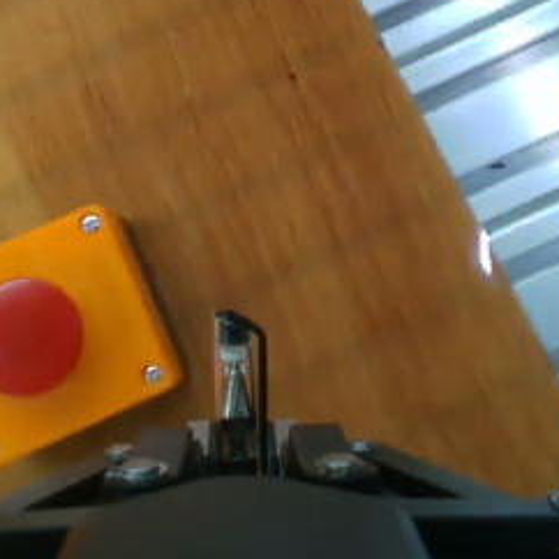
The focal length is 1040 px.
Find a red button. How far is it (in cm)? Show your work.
Position in the image: (24, 326)
Edge pixels: (23, 280), (23, 396)
Size in pixels = 396 − 280 = 116 px
Real size ≈ 3.8 cm
Depth = focal length × real size / size in pixels = 1040 × 3.8 / 116 = 34.1 cm
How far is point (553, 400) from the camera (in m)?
0.419
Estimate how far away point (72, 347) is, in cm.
34.6
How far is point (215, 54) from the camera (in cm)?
44.7
